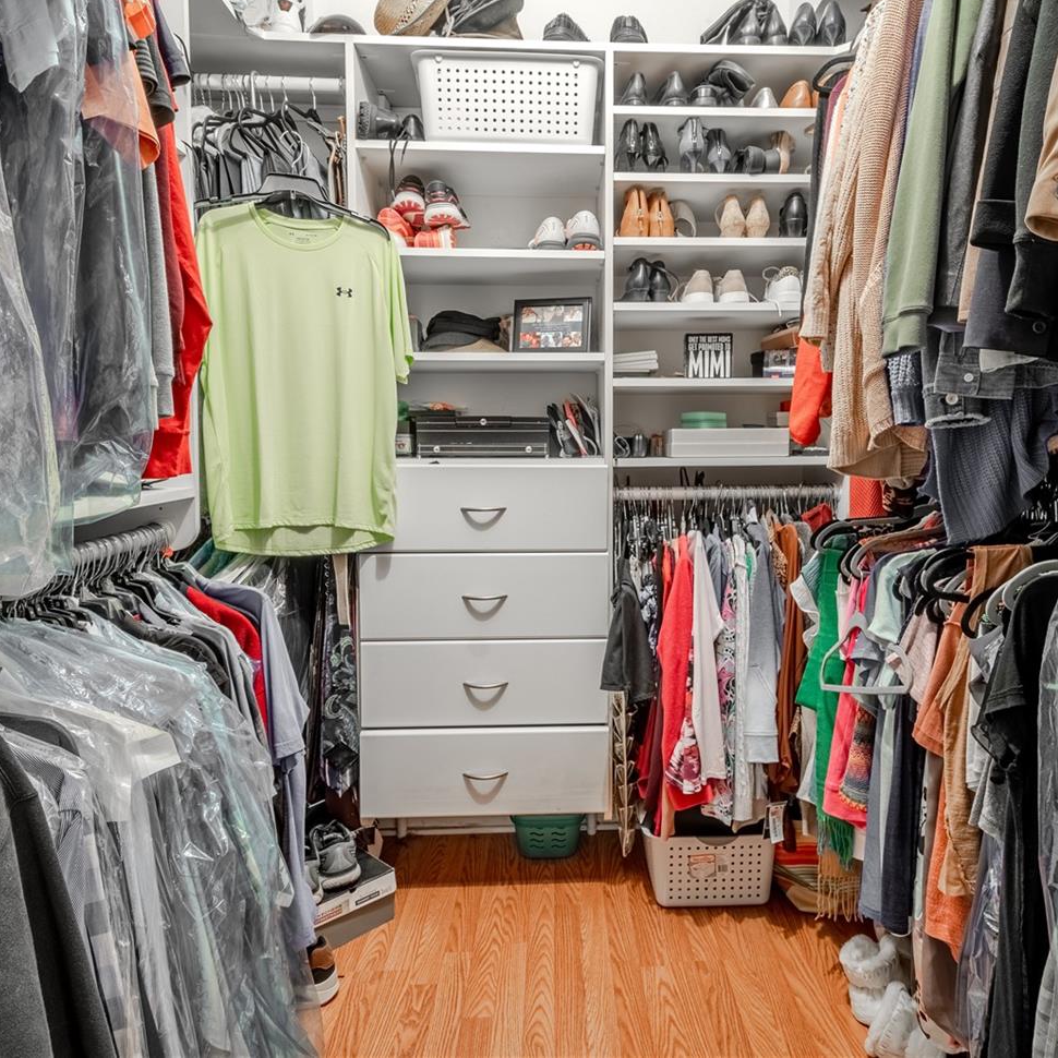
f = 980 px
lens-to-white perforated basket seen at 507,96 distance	7.8 feet
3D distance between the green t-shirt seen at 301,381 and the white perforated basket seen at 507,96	2.8 feet
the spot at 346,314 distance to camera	7.4 feet
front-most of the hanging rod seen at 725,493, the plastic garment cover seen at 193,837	The plastic garment cover
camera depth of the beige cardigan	5.0 feet
